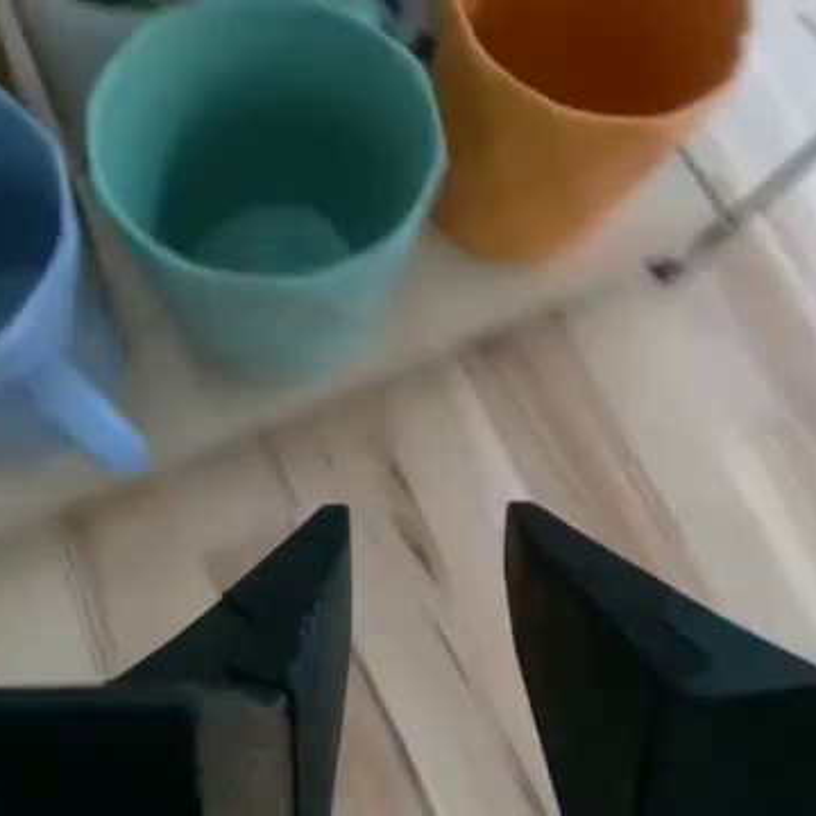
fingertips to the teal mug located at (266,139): 2 inches to the left, 2 inches up, 6 inches forward
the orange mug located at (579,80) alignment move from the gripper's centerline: 3 inches to the right, 3 inches up
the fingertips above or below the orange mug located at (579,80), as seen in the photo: below
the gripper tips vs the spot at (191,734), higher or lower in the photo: higher
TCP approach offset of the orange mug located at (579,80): 8 inches
